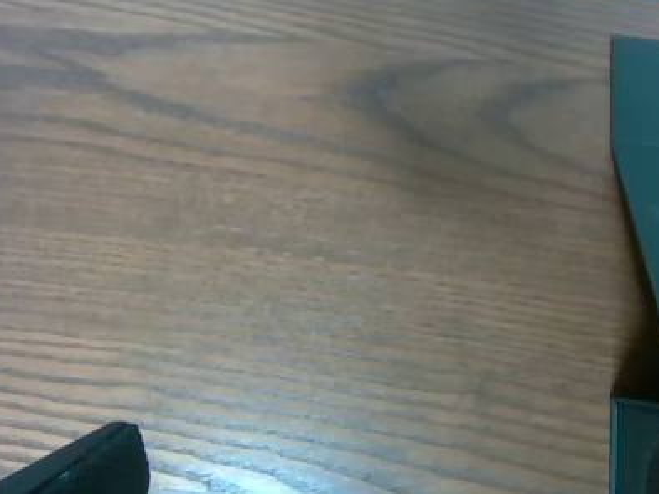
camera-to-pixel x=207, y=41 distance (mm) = 375
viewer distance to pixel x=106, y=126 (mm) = 368
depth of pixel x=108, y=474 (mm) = 88
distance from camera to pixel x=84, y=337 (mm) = 344
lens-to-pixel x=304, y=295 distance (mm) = 339
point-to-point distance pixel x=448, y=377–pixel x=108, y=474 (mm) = 262
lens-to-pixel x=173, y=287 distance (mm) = 345
